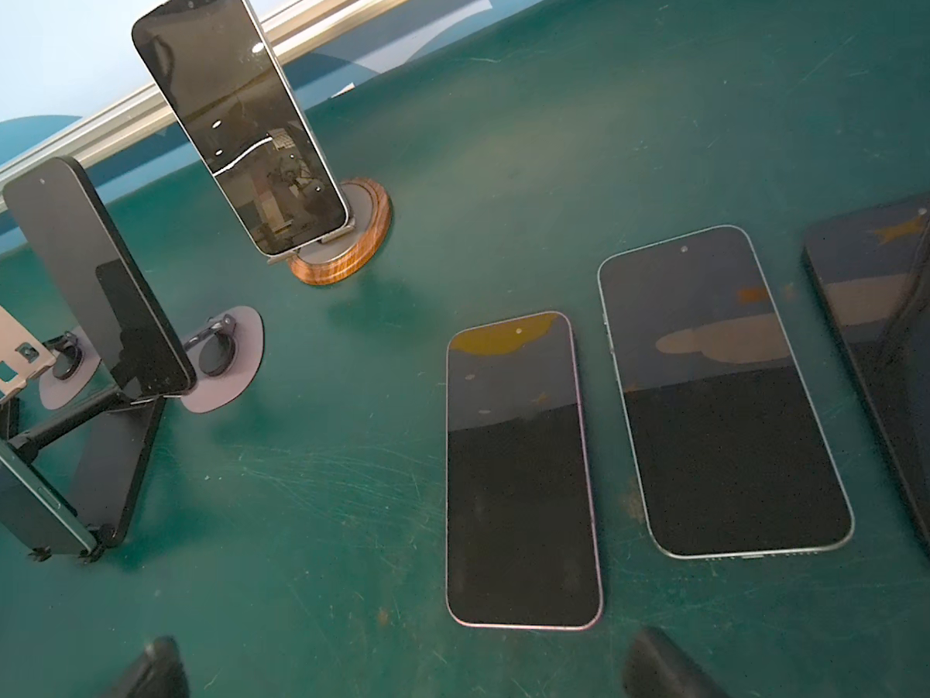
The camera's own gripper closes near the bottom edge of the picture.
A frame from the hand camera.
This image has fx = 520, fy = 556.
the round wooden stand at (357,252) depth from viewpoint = 37.7 cm
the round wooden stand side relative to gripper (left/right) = left
